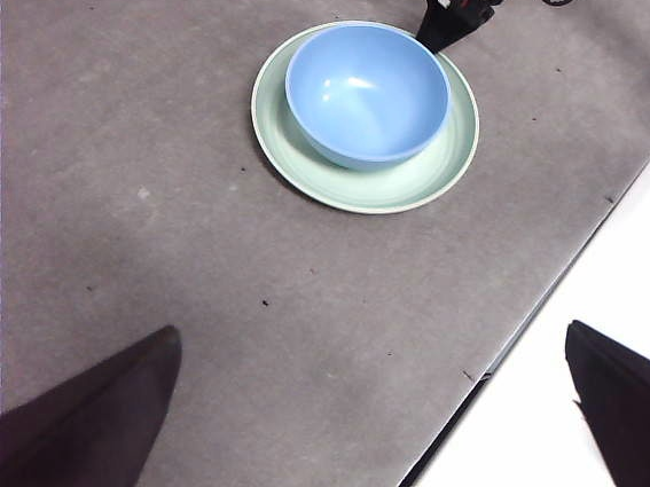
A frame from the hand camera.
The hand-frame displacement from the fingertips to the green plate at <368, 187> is 0.3 inches to the left, 2.5 inches down and 12.5 inches forward.
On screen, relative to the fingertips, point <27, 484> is lower.
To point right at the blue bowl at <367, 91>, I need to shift 0.4 inches to the left and 0.2 inches up.
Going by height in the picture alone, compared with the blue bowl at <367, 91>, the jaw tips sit lower.
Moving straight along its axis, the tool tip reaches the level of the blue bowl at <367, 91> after 15.9 inches.
